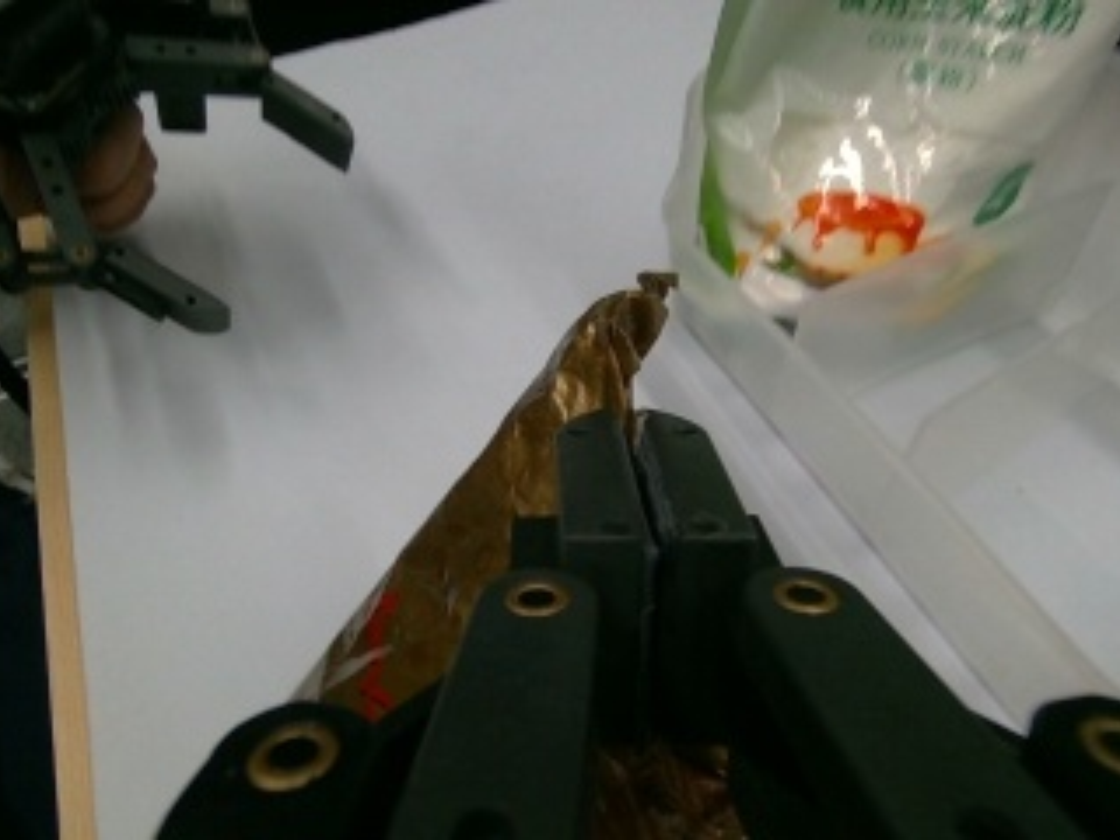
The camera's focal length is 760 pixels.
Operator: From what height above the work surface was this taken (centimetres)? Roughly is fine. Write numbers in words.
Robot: twenty-two centimetres
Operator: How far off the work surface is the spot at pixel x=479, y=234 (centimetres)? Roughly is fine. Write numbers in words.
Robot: zero centimetres
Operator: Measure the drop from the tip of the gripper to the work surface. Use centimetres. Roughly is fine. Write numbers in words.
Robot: thirteen centimetres
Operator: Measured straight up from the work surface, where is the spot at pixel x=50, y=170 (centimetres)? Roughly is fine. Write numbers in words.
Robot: nine centimetres
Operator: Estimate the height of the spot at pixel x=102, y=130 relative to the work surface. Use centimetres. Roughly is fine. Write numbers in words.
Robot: eight centimetres
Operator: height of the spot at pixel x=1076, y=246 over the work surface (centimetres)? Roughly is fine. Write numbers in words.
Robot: four centimetres
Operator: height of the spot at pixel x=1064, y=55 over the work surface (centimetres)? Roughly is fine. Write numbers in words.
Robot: ten centimetres
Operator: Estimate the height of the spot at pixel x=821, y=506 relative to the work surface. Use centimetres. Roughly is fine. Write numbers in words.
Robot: zero centimetres
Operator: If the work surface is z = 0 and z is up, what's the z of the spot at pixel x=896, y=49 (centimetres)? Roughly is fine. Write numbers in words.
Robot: ten centimetres
